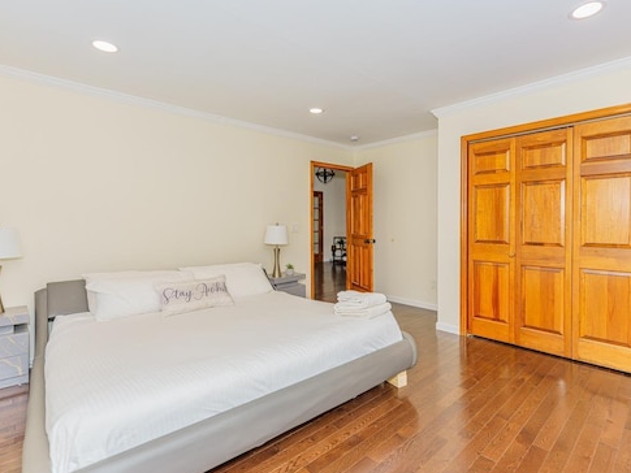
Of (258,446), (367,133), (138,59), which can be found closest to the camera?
(258,446)

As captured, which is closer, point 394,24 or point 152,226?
point 394,24

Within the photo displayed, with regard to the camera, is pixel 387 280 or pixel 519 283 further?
pixel 387 280

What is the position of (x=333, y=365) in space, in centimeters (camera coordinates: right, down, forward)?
(13, 83, 233)

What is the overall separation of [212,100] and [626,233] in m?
3.96

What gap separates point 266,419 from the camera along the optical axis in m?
1.94

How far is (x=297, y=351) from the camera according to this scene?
2.18 metres

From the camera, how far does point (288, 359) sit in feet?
6.93

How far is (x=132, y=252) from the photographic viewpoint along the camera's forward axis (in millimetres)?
3795

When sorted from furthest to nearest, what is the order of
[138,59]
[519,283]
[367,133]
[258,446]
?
[367,133] > [519,283] > [138,59] > [258,446]

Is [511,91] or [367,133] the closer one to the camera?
[511,91]

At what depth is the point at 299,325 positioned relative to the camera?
254 centimetres

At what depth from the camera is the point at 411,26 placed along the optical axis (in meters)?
2.30

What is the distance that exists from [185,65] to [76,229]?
1.82 meters

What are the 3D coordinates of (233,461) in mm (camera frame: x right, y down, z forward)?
(-427, 1200, 1988)

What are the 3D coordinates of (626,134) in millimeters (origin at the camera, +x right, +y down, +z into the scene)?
(2498, -820, 2704)

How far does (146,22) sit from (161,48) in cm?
34

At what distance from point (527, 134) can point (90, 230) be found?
4.23 m

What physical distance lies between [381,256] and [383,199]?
92 centimetres

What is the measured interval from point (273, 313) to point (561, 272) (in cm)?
257

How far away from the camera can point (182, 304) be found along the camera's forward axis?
9.90 ft

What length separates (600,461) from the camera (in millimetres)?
1825

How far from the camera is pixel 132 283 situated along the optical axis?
10.1 feet
